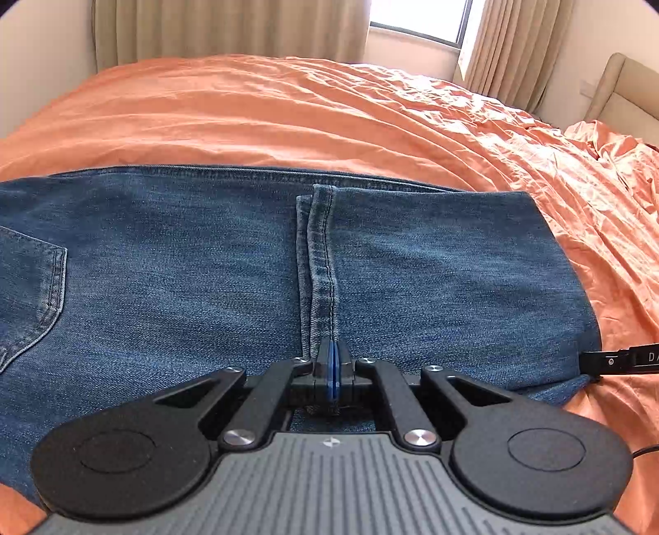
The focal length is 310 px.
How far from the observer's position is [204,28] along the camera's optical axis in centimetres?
104.6

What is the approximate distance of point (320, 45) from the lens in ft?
3.95

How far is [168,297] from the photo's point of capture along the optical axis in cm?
16.8

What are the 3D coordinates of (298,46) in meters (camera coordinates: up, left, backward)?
(1.119, 0.164, -1.197)

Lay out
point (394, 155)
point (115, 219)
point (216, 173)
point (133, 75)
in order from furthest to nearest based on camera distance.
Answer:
point (133, 75) → point (394, 155) → point (216, 173) → point (115, 219)

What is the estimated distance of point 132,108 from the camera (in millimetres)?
370

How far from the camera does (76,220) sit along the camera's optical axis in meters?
0.19

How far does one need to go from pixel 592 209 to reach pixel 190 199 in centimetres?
58.4

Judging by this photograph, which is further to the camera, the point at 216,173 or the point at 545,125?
the point at 545,125

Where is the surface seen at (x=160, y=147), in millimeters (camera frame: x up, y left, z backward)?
(140, 187, -279)

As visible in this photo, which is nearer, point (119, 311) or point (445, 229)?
point (119, 311)

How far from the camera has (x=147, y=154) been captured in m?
0.27

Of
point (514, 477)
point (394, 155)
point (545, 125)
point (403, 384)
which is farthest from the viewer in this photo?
point (545, 125)

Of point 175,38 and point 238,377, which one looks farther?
point 175,38

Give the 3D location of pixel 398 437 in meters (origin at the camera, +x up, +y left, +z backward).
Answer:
(-0.037, -0.015, -0.062)

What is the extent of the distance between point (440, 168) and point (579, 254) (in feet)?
0.68

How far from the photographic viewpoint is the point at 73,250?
0.559ft

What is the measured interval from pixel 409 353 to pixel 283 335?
70mm

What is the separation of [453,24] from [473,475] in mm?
2137

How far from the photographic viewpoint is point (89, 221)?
19.1 cm

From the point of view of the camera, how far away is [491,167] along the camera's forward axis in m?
0.37

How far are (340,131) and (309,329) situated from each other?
0.30 m

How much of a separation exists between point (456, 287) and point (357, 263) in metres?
0.07
